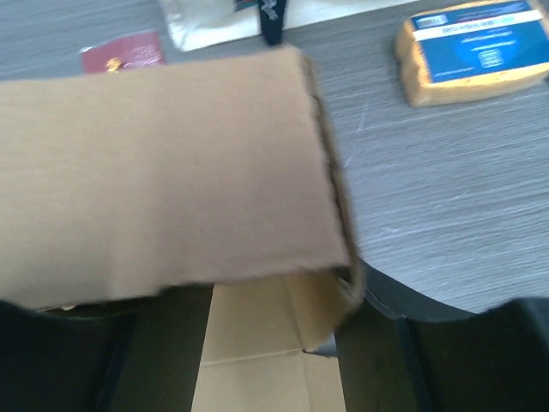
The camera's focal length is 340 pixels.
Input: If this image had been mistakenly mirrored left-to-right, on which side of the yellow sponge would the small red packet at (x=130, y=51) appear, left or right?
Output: right
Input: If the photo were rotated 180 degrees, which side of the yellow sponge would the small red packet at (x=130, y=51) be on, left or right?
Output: right
